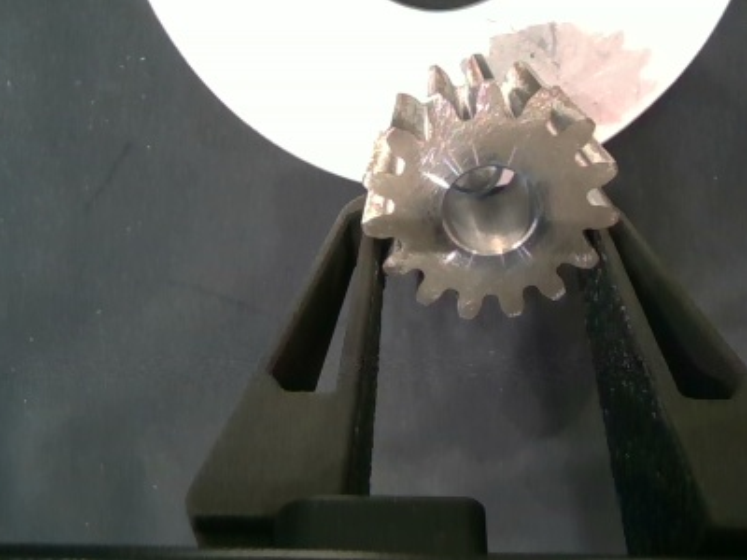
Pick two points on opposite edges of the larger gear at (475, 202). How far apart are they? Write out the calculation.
Physical size ≈ 3.9 cm
Opposite edges: (413, 270), (569, 101)
Apparent size = √((569 - 413)² + (270 - 101)²) = 230 px
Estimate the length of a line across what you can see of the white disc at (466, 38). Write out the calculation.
Physical size ≈ 12.2 cm
Opposite edges: (172, 38), (706, 38)
Apparent size = 706 - 172 = 534 px
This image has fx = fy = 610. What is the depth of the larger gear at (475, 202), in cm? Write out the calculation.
Distance = focal length · physical size / apparent size = 610 · 3.9 / 230 = 10.3 cm
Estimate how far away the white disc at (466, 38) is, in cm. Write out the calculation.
Distance = focal length · physical size / apparent size = 610 · 12.2 / 534 = 13.9 cm
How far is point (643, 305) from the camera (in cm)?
9.6
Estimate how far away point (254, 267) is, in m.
0.17
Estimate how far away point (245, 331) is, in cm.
18.1
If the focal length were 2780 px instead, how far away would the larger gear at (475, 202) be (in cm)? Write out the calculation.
Distance = focal length · physical size / apparent size = 2780 · 3.9 / 230 = 47.1 cm
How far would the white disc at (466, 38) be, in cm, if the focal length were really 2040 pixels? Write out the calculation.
Distance = focal length · physical size / apparent size = 2040 · 12.2 / 534 = 46.6 cm
